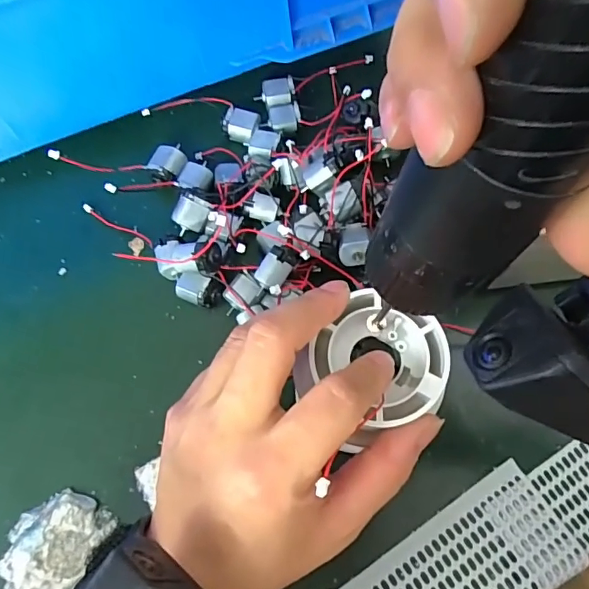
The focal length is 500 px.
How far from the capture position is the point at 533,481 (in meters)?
0.253

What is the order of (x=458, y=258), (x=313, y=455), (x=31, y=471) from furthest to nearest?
(x=31, y=471) → (x=313, y=455) → (x=458, y=258)

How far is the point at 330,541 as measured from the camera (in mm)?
178

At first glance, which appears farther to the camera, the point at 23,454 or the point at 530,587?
the point at 23,454

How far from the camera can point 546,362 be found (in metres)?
0.129

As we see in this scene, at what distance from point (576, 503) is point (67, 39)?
351 millimetres

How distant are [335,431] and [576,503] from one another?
0.549 feet

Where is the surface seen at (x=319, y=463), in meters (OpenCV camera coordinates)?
(0.008, 0.053, 0.157)

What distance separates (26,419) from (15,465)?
24mm

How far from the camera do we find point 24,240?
0.304 m

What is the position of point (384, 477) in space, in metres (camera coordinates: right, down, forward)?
(0.032, 0.066, 0.181)

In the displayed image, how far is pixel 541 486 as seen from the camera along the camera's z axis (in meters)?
0.252

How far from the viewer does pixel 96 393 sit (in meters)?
0.276

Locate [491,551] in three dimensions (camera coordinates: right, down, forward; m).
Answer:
(0.096, 0.125, 0.243)

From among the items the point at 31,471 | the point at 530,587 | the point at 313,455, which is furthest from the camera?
the point at 31,471

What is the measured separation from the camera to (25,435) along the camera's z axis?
0.881ft

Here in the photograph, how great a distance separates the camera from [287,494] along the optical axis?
154 millimetres

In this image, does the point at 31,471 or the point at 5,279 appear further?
the point at 5,279

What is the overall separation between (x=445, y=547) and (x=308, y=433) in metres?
0.138

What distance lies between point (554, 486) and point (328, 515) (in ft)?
0.468

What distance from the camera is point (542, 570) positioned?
0.236 metres

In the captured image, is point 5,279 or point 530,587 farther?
point 5,279

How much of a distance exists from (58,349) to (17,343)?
24 mm
